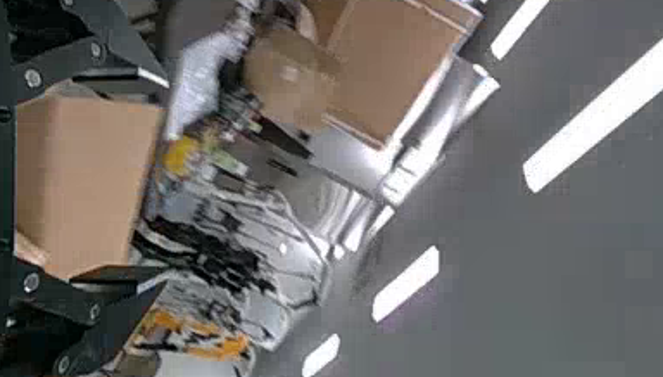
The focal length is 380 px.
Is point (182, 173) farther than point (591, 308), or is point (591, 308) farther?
point (591, 308)

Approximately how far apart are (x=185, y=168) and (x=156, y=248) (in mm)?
2079

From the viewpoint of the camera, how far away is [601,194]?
218.6 centimetres

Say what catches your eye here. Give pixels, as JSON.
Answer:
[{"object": "brown cardboard panel", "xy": [92, 182]}]

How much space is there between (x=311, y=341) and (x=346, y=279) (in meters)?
1.297

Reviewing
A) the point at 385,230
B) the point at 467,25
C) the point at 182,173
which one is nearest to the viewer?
the point at 182,173

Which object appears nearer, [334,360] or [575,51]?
[575,51]

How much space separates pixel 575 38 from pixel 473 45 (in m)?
2.093

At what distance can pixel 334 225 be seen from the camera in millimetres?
5224

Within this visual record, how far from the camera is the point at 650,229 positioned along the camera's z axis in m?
1.821

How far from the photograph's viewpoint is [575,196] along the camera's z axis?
237.0 cm

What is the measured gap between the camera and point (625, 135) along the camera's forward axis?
2.195 meters

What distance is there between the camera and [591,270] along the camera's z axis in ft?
6.677

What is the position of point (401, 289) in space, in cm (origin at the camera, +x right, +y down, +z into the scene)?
(74.8, 108.3, 403.4)

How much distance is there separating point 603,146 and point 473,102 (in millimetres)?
1666

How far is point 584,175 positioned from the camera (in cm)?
237.6

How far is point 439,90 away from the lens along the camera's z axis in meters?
3.851

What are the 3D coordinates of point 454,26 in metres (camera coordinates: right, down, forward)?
(0.896, -1.176, 2.685)
